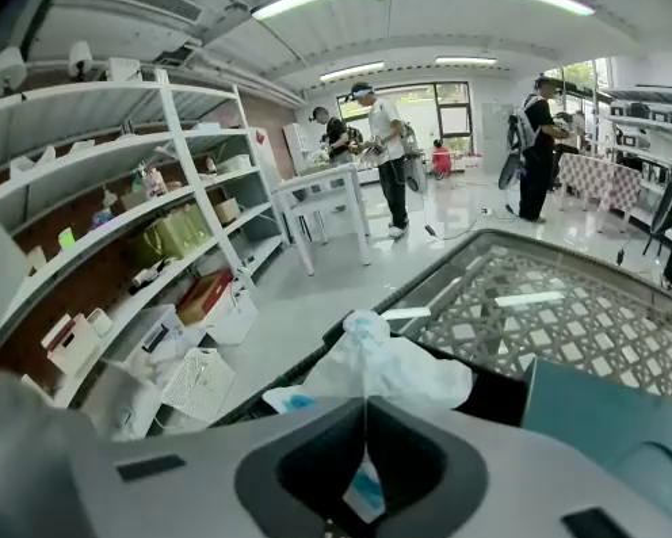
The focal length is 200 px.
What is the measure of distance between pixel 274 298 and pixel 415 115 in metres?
5.499

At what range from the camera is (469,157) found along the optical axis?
4271 mm

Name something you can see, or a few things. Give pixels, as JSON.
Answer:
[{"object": "wrapper", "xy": [385, 357]}]

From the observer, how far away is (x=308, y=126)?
4.604 meters

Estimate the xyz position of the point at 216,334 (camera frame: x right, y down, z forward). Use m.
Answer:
(-0.808, 0.410, 1.248)

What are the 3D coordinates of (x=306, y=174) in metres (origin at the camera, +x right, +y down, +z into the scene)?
(-0.241, -0.758, 1.602)

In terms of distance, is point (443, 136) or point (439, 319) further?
point (443, 136)

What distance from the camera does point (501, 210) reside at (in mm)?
2010

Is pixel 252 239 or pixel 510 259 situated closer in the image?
pixel 510 259

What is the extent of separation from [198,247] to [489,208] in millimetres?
3065

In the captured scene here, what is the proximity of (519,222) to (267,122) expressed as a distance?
172.25 inches

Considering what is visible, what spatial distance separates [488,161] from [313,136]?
4346 millimetres

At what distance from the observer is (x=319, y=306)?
4.604ft

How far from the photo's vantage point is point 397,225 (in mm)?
2081

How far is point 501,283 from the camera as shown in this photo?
234mm

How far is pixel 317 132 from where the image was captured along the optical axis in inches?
182.67

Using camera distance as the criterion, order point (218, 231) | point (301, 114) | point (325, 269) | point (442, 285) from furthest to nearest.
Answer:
1. point (301, 114)
2. point (325, 269)
3. point (218, 231)
4. point (442, 285)

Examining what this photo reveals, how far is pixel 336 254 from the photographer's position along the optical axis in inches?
81.04
